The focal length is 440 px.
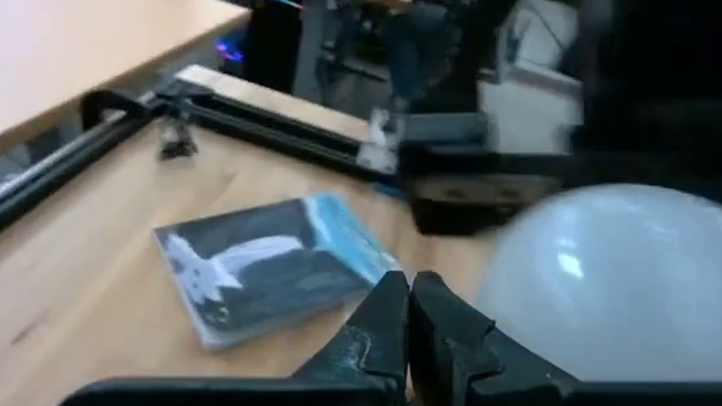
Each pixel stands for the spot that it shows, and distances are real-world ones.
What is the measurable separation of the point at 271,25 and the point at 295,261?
1831mm

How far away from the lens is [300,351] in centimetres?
38.2

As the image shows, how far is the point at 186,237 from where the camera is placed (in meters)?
0.45

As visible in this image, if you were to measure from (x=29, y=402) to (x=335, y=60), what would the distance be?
2118mm

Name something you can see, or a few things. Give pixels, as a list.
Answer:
- bulb (625, 280)

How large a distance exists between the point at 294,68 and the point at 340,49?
35.7cm

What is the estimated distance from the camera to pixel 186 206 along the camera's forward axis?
0.49m

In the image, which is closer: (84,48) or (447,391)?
(447,391)

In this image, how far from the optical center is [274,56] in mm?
2059

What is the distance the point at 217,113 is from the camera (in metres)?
0.63

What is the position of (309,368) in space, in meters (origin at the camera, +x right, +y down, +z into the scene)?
(-0.007, 0.023, 0.061)

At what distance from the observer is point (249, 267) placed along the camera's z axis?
43.4 cm

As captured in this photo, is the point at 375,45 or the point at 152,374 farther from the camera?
the point at 375,45

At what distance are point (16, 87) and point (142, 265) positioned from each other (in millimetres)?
389

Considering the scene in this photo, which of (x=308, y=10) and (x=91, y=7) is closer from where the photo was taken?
(x=91, y=7)

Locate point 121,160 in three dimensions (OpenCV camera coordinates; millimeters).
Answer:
(-282, -50, 521)

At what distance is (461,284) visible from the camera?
1.635 ft

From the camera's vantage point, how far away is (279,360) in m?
0.37
